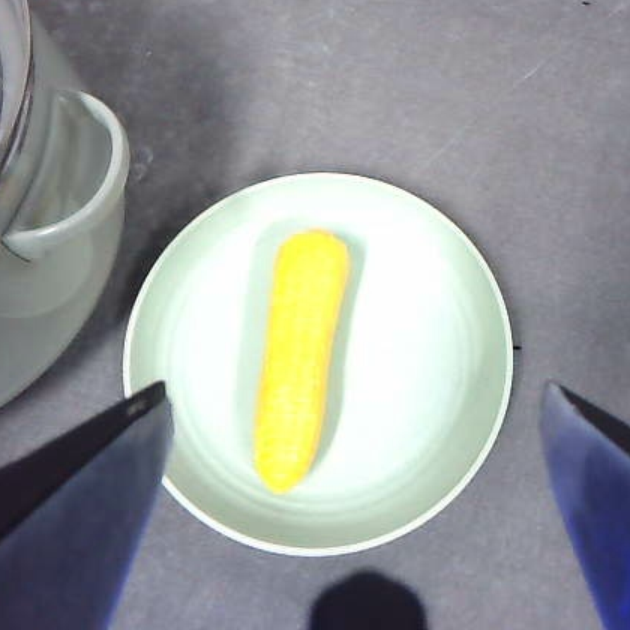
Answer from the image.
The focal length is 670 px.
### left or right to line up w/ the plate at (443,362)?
right

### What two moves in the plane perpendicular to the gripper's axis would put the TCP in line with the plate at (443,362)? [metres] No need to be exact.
0.05 right, 0.11 down

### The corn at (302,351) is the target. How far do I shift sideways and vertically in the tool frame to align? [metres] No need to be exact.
0.03 left, 0.09 down

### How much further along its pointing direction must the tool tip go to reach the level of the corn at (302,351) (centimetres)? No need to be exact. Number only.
19

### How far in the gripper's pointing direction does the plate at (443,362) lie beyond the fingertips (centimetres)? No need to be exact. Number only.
21

